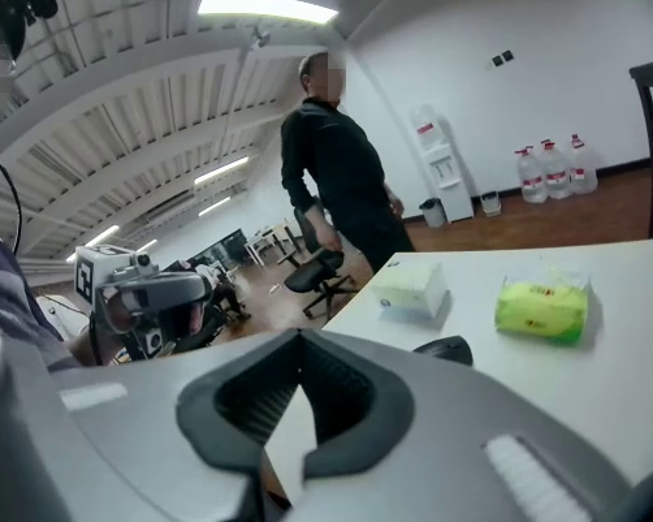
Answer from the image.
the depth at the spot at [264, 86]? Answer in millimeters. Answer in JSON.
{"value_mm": 2352}
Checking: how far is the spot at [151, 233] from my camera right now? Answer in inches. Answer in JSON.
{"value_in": 140.7}
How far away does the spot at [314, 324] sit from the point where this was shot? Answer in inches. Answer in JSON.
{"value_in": 72.7}
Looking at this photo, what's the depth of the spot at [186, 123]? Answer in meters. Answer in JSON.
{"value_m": 2.081}
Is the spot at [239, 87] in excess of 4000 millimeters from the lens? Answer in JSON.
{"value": false}
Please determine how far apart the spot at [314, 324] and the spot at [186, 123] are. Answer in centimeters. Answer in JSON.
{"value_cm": 334.5}
